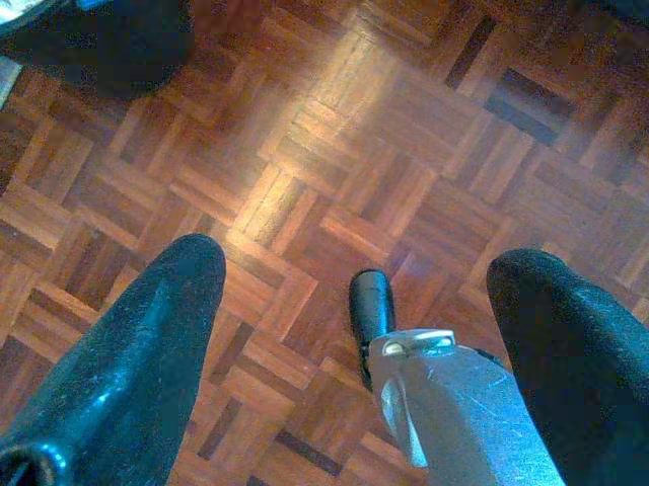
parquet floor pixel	(335, 151)
